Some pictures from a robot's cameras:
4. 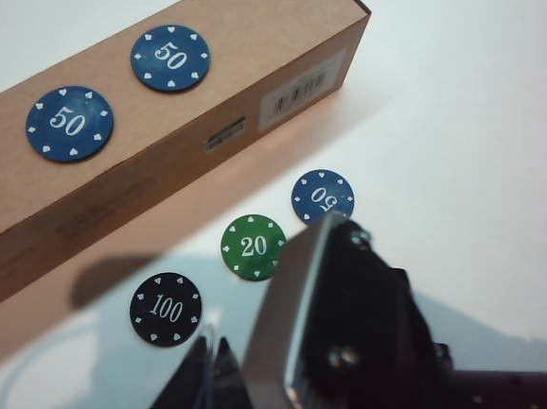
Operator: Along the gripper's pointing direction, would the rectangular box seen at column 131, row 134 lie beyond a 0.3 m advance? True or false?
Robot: False
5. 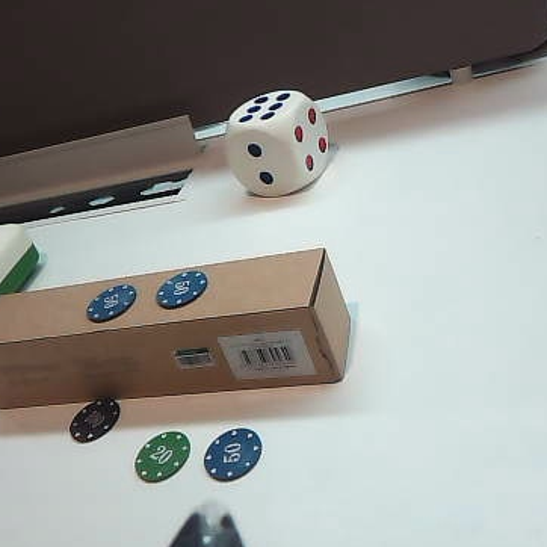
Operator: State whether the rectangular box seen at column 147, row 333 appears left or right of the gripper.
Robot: I'd say left.
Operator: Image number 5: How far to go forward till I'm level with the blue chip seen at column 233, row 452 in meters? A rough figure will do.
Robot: 0.24 m along the approach axis.
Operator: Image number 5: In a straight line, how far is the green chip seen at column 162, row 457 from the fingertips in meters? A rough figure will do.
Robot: My estimate: 0.38 m.
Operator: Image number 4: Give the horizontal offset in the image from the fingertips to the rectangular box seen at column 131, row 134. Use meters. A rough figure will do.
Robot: 0.05 m to the left.
